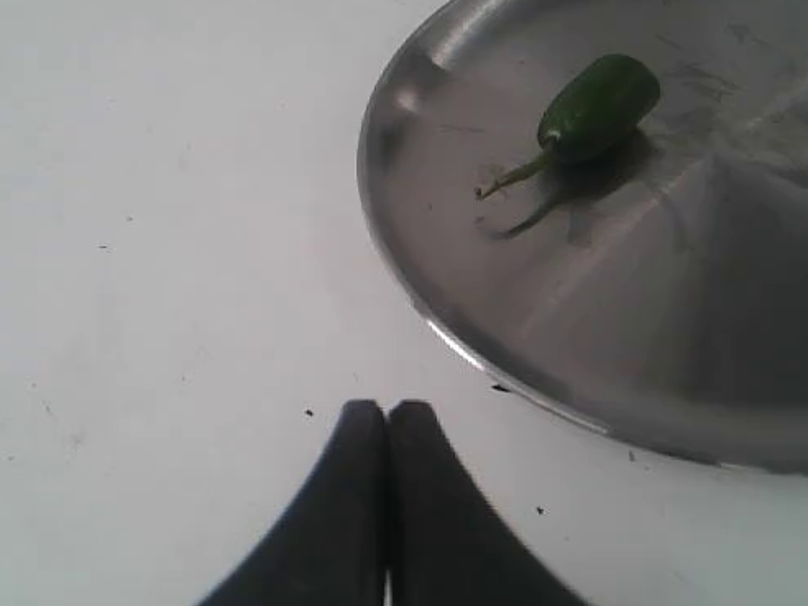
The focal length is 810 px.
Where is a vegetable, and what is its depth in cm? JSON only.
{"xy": [596, 105], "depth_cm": 28.7}
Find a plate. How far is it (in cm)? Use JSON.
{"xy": [774, 363], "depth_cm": 23.5}
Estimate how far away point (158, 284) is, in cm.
29.0
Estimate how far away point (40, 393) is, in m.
0.264
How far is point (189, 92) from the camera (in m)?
0.367
